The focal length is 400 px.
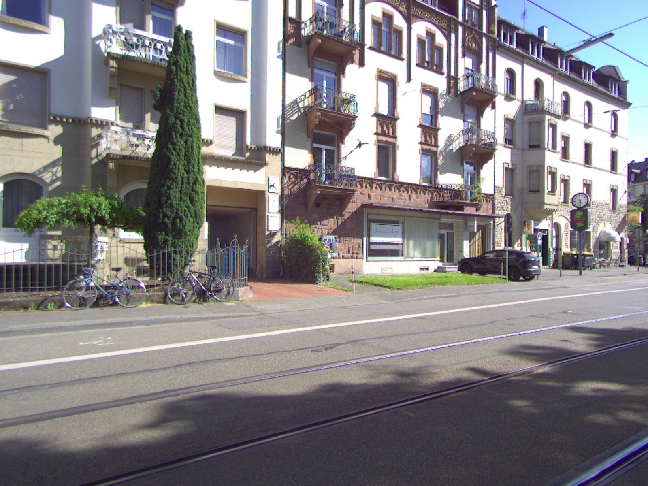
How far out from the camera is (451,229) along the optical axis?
26493 millimetres

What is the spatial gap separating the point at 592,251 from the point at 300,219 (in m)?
31.0

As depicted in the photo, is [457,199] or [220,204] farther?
[457,199]

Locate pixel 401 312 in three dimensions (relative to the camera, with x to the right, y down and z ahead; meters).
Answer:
(1.86, 1.60, 9.58)

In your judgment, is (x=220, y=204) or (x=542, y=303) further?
(x=220, y=204)

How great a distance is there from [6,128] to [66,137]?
1.70 metres

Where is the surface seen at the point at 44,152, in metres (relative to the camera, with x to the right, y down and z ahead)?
(-9.81, -3.03, 13.88)

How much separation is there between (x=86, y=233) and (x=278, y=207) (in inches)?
345

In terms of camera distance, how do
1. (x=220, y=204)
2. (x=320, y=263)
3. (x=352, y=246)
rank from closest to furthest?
(x=320, y=263)
(x=220, y=204)
(x=352, y=246)

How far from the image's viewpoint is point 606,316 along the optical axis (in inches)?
359

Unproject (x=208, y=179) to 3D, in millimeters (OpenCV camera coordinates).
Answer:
(-4872, -2577, 16776)

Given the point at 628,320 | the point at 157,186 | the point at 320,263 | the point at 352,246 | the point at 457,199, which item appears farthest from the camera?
the point at 457,199

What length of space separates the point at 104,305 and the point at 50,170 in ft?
24.7

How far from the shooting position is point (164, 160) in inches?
425

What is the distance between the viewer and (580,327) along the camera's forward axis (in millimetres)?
7719

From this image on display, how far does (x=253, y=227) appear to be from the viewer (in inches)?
744

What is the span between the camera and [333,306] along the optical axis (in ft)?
35.1

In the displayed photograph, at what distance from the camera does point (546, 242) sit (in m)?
31.6

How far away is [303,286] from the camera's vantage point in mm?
14220

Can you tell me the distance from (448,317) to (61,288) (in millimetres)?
9659

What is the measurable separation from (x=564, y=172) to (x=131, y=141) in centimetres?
3296

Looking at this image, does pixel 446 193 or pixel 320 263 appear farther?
pixel 446 193

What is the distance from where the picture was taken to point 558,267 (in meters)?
29.1
